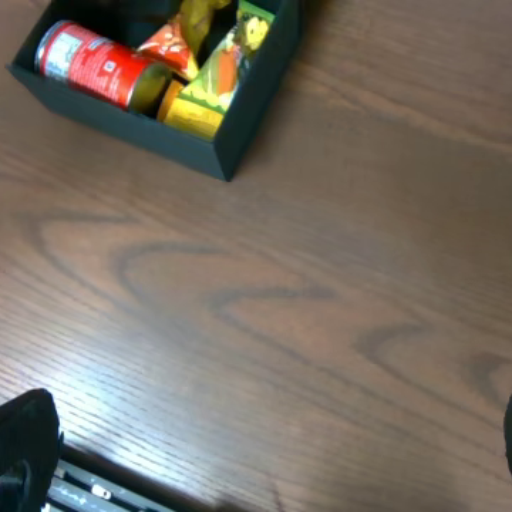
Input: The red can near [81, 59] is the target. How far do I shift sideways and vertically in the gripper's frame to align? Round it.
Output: It's 17cm left and 6cm up in the gripper's frame.
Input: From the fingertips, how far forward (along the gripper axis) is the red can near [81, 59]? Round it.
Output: Around 36cm to go.
